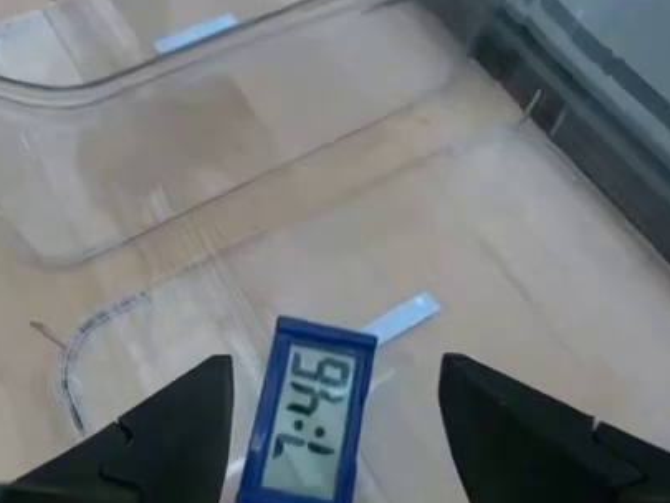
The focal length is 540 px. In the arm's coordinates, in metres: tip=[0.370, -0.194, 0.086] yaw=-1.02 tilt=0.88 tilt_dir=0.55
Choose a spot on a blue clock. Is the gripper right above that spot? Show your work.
Blue clock: at (311, 417)
Spot straight below the gripper: (319, 444)
Gap right in the picture ≈ -0.002 m
Gap up in the picture ≈ 0.007 m
Picture right, in the arm's axes = (cos(yaw), sin(yaw)) = (cos(-1.02), sin(-1.02)) = (0.523, -0.852)
Picture up, in the arm's axes = (-sin(yaw), cos(yaw)) = (0.852, 0.523)
Move = gap right × picture right + gap up × picture up = -0.002 × (0.523, -0.852) + 0.007 × (0.852, 0.523) = (0.005, 0.005) m
New position = tip + move = (0.370, -0.194) + (0.005, 0.005) = (0.375, -0.189) m
Length of the move = √(0.005² + 0.005²) = 0.007 m
Lined up (within 0.02 m)? 0.007 < 0.02, so yes
